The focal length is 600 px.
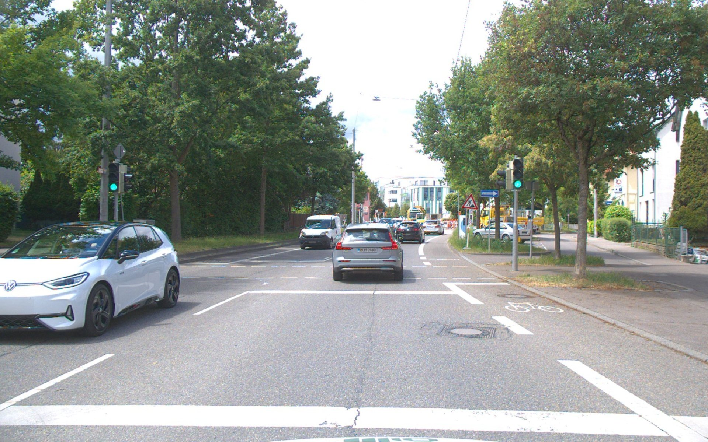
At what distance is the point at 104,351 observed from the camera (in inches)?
287

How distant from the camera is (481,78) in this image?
52.0 feet

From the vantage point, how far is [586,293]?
12699 millimetres

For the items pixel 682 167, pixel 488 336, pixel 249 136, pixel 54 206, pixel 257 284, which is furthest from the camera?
pixel 54 206

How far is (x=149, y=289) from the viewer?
9810 mm

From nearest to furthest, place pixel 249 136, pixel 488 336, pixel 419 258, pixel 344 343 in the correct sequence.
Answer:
pixel 344 343 → pixel 488 336 → pixel 419 258 → pixel 249 136

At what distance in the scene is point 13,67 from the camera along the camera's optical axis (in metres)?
12.5

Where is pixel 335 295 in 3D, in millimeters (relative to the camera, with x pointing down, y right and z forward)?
(1556, -522, 12497)

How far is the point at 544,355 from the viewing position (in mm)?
6961

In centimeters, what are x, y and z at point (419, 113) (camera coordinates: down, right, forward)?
(-506, 307, 3042)

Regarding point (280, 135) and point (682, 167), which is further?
point (280, 135)

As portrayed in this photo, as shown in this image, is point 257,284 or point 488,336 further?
point 257,284

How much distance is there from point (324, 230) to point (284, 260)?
32.0 feet

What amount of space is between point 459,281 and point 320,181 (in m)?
33.8

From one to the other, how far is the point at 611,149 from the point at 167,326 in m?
10.9

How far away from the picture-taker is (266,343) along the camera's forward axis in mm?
7599

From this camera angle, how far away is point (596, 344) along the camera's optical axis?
24.8 ft

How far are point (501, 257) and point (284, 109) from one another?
60.8 ft

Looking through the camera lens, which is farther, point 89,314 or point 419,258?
point 419,258

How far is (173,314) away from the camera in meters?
10.3

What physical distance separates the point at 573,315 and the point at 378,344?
4.10 m

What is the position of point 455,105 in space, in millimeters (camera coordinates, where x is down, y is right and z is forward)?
(-5207, 4659, 28914)

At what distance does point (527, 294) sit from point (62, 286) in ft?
29.3
